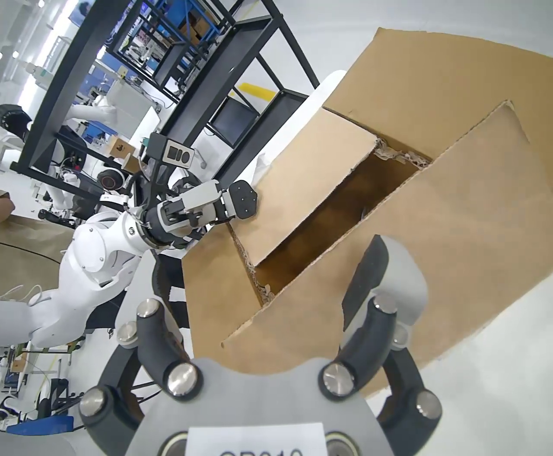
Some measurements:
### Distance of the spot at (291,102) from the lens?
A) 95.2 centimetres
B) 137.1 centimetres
A)

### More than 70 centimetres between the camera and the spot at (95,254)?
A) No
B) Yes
A)

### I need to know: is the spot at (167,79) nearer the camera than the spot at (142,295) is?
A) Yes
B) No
B)

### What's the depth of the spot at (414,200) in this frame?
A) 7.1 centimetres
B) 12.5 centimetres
B)

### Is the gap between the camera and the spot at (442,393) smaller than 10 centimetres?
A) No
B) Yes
A)

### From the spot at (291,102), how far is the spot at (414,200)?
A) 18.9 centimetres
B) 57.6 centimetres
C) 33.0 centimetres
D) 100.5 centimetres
D)

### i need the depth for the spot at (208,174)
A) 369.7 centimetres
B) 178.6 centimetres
B)

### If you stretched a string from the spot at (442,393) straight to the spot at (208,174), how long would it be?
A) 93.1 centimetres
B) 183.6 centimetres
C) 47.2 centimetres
B)

